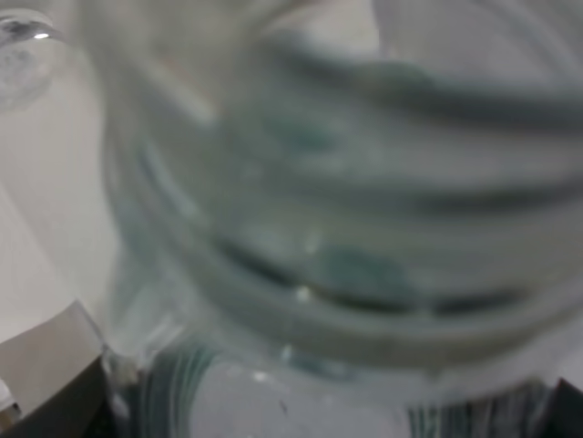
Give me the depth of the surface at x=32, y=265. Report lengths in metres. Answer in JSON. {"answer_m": 0.353}
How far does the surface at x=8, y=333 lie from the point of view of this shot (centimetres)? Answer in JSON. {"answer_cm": 42.3}
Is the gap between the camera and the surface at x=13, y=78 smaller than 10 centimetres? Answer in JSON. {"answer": false}
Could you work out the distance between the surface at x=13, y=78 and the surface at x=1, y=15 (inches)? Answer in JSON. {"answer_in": 1.2}
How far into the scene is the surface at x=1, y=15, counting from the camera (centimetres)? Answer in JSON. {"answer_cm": 18.4}
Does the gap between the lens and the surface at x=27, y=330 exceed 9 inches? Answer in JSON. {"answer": true}
